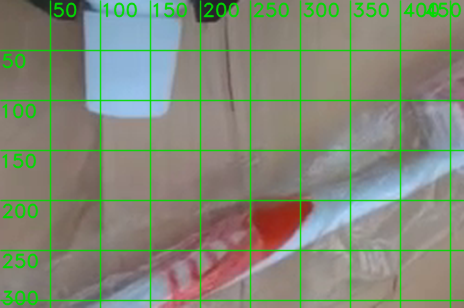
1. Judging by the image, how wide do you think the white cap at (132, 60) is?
0.5in.
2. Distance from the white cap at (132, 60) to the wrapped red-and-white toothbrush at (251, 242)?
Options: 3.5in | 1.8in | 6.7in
1.8in
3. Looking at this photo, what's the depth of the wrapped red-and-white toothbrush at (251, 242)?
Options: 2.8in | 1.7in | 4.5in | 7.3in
4.5in
